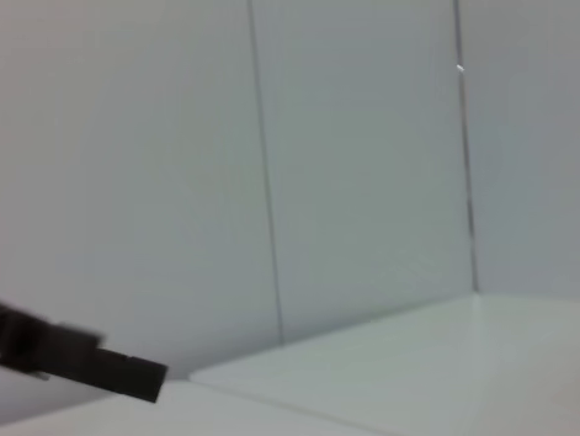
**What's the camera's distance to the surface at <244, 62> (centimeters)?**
Approx. 98.7 centimeters

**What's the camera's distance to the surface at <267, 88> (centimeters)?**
Approx. 100.9 centimeters

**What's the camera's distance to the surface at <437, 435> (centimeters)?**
Approx. 61.7 centimeters

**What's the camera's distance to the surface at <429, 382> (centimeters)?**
Approx. 77.1 centimeters

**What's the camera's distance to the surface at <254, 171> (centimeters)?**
Approx. 100.1 centimeters

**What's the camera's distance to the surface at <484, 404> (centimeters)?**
Approx. 68.2 centimeters

